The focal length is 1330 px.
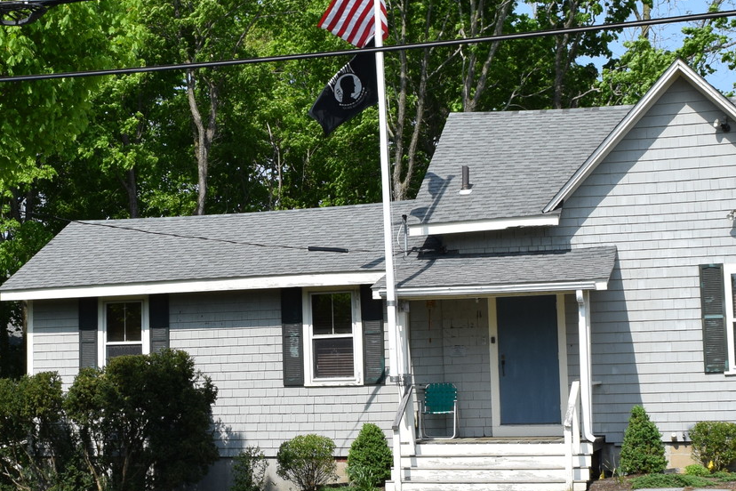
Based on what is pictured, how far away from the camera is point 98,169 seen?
134 feet

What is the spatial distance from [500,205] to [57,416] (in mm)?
7900

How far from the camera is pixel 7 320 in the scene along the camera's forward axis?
41.0 meters

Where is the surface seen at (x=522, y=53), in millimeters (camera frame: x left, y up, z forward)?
(-4629, 5829, 41150)

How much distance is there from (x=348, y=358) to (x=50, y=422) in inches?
204

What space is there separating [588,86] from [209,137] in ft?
38.5

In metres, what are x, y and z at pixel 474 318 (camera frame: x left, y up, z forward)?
(-1.72, -1.21, 22.24)

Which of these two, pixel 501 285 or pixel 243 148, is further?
pixel 243 148

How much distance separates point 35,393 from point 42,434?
2.52 feet

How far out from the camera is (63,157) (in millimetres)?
38593

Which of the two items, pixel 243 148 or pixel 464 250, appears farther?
pixel 243 148

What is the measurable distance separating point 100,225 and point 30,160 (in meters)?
3.83

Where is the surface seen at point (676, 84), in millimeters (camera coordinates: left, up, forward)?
(-4762, 2506, 21375)

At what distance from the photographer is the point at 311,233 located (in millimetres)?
24246

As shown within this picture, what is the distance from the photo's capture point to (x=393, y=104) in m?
41.1

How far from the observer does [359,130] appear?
40.6 metres

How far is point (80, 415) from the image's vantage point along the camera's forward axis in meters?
19.6

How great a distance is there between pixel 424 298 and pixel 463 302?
165 centimetres

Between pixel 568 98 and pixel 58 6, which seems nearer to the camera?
pixel 58 6

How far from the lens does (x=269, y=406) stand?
22304 mm

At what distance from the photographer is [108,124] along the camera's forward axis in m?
39.9
